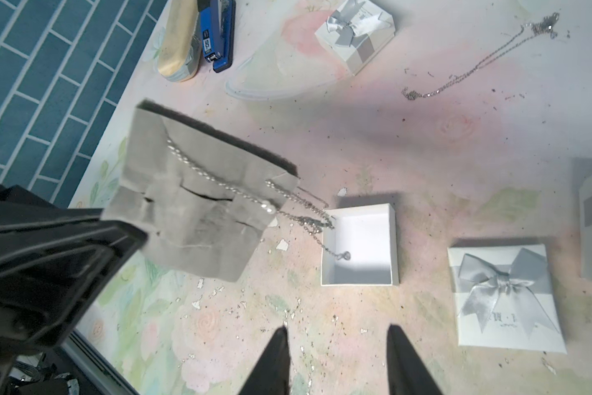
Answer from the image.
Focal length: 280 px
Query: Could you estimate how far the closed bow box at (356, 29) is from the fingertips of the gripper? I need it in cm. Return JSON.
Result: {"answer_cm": 34.6}
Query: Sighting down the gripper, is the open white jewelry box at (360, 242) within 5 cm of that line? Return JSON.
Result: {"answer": false}
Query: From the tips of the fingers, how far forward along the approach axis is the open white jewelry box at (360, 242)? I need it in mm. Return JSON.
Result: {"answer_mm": 185}
